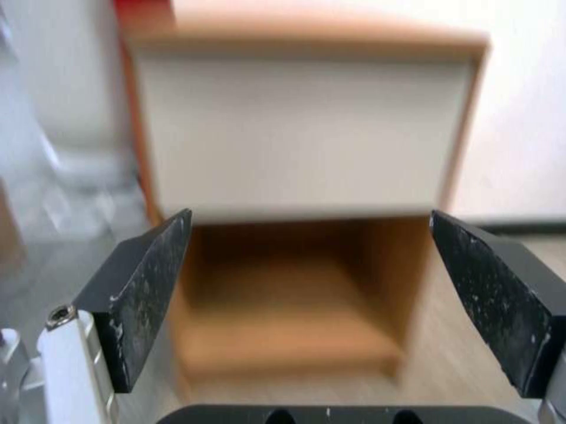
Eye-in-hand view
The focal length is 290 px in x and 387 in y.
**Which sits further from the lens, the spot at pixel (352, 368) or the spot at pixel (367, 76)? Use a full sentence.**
As for the spot at pixel (367, 76) and the spot at pixel (352, 368), the farther away is the spot at pixel (352, 368).

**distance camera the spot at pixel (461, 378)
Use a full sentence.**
Seen from the camera, the spot at pixel (461, 378) lies at a depth of 44.8 cm.

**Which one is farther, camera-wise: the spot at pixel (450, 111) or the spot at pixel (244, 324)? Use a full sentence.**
Measured from the camera, the farther of the spot at pixel (450, 111) and the spot at pixel (244, 324) is the spot at pixel (244, 324).

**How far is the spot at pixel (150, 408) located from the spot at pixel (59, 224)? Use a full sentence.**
The Euclidean distance from the spot at pixel (150, 408) to the spot at pixel (59, 224) measures 22.1 cm.

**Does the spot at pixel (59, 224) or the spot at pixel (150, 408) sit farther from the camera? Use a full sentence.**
Out of the spot at pixel (59, 224) and the spot at pixel (150, 408), the one further from the camera is the spot at pixel (59, 224).

